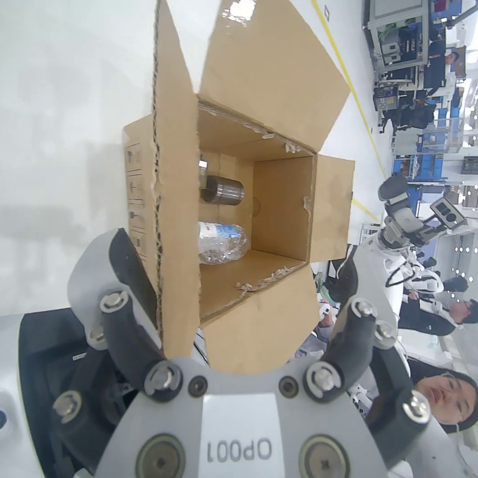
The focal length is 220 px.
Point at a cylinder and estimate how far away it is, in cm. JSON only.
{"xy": [222, 191], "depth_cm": 39.4}
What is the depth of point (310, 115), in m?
0.335
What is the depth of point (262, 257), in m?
0.493
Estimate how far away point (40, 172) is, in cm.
23.4
